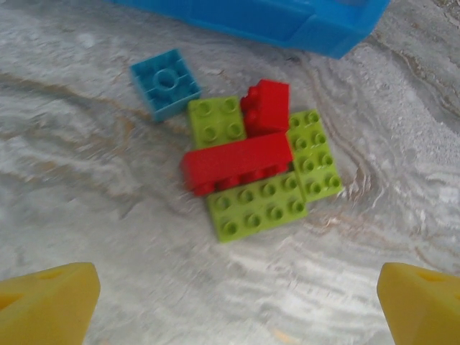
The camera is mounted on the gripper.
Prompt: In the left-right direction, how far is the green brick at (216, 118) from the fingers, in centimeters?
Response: left 1.3 centimeters

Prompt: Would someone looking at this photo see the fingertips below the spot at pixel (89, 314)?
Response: nope

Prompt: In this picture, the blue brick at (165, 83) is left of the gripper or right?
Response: left

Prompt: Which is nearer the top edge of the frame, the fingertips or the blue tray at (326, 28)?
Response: the blue tray at (326, 28)

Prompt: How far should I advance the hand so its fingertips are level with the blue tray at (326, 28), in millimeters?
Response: approx. 126 millimeters

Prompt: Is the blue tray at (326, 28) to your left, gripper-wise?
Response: nope

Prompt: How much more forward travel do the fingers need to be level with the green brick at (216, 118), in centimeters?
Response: approx. 10.3 centimeters

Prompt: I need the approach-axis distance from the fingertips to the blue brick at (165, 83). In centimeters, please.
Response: approx. 11.0 centimeters

